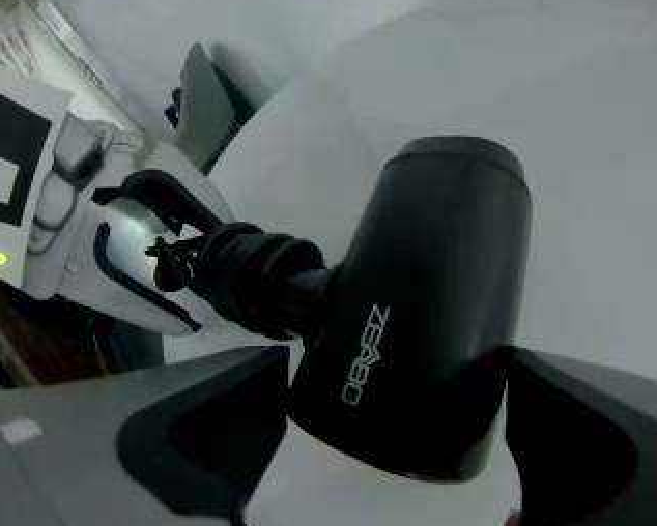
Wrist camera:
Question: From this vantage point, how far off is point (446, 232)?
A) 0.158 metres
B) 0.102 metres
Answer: B) 0.102 metres

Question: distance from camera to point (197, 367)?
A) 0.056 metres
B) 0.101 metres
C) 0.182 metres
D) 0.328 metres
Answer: B) 0.101 metres

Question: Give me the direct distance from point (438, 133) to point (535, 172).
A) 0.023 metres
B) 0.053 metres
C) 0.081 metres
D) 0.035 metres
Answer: C) 0.081 metres

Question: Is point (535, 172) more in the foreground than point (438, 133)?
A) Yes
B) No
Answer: A) Yes

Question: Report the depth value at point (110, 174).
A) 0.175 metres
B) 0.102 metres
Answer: A) 0.175 metres

